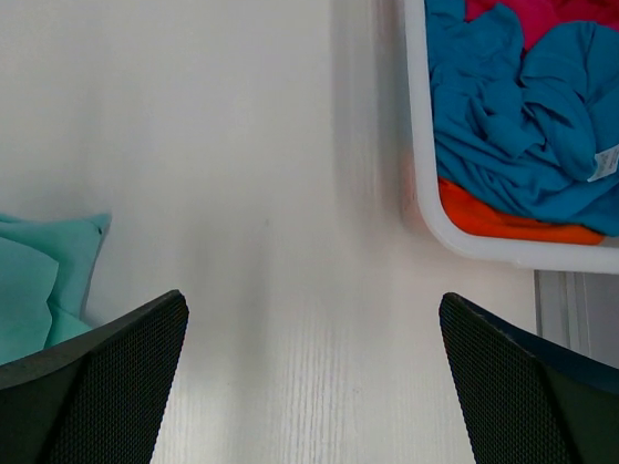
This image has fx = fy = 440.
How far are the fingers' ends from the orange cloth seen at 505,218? 211 millimeters
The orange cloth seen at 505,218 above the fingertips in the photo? yes
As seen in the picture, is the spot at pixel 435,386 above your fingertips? no
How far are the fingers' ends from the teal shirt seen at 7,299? 207 millimeters
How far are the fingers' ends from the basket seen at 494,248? 153 millimeters
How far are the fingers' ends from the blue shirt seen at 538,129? 259 millimeters
